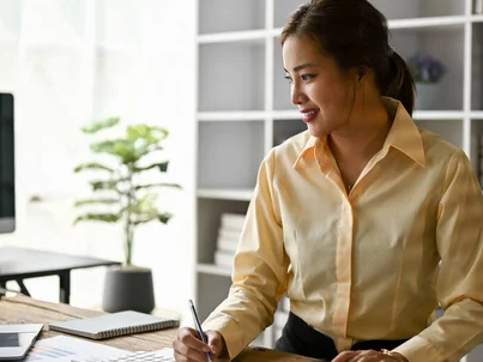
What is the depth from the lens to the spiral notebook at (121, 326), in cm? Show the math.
Edge pixels: (49, 327), (179, 322)
Actual span parallel to the image plane: about 25.7 cm
Span in the image = sqrt((179 - 49)^2 + (327 - 322)^2) = 130 px
Focal length: about 910 px
Distance from the camera = focal length * actual span / span in the image = 910 * 25.7 / 130 = 179.9 cm
